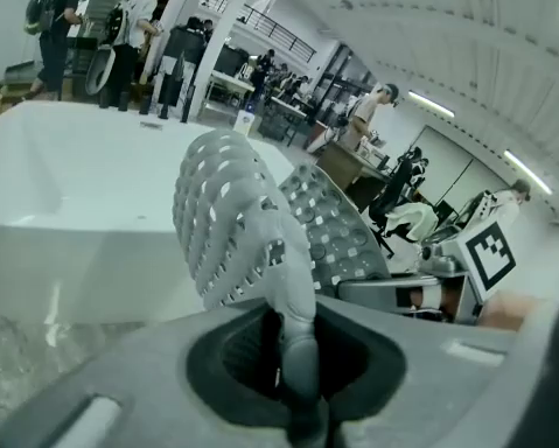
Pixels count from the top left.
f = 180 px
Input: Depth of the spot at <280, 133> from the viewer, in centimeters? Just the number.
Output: 368.5
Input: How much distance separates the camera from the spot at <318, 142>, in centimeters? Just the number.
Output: 206.5
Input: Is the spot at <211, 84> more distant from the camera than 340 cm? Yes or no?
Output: no
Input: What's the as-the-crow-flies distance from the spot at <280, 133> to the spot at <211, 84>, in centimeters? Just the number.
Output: 182.3
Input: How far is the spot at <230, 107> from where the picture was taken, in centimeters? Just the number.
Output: 287.2
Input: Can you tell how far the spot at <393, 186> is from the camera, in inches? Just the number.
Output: 61.0
